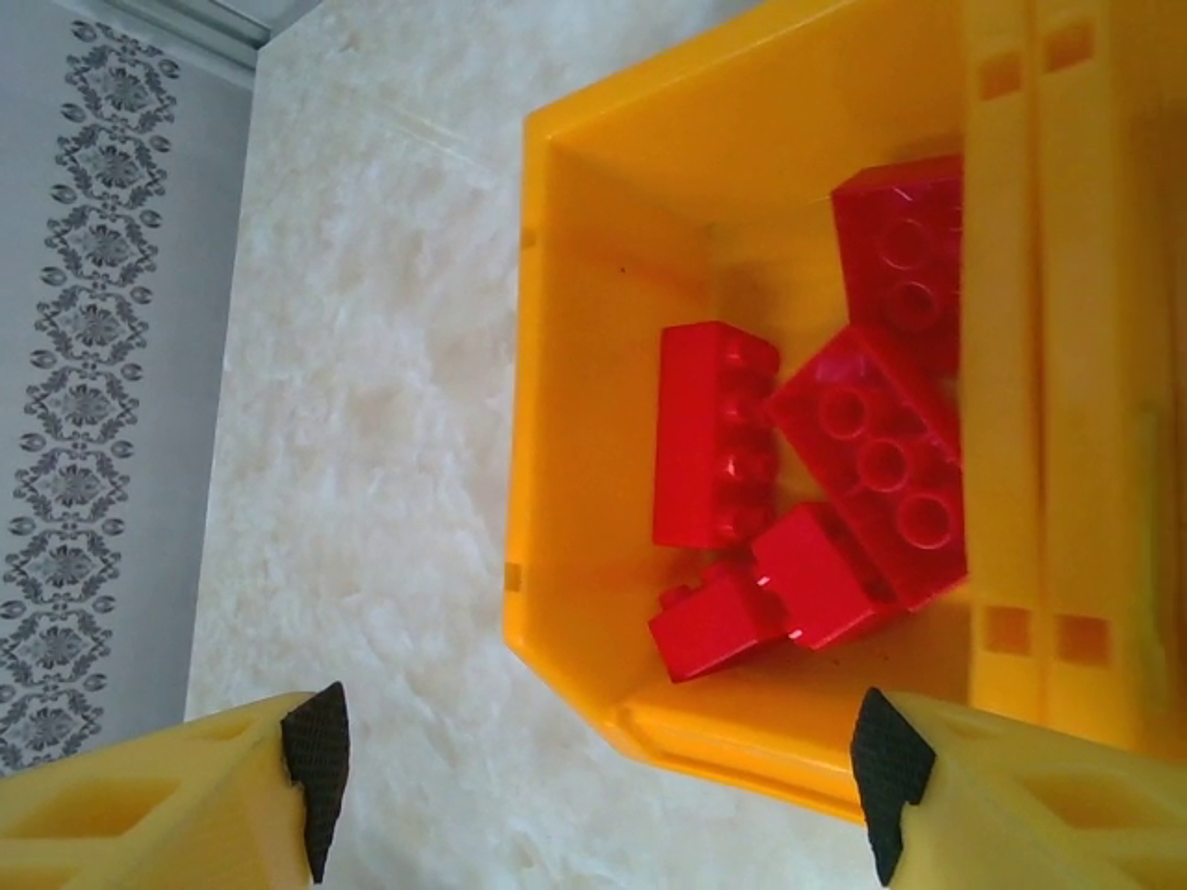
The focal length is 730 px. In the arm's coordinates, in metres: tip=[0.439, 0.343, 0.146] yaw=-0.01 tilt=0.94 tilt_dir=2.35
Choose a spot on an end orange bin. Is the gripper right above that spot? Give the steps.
End orange bin: at (523, 466)
Going straight down, the gripper lands at: (944, 647)
Offset right in the picture ≈ -0.073 m
Offset up in the picture ≈ 0.045 m
Picture right, in the arm's axes = (cos(yaw), sin(yaw)) = (cos(-0.01), sin(-0.01)) = (1.000, -0.010)
Picture up, in the arm's axes = (-sin(yaw), cos(yaw)) = (0.010, 1.000)
Move = offset right × picture right + offset up × picture up = -0.073 × (1.000, -0.010) + 0.045 × (0.010, 1.000) = (-0.073, 0.046) m
New position = tip + move = (0.439, 0.343) + (-0.073, 0.046) = (0.366, 0.389) m
Distance to move = √((-0.073)² + 0.046²) = 0.086 m
Lined up (within 0.02 m)? 0.086 ≥ 0.02, so no
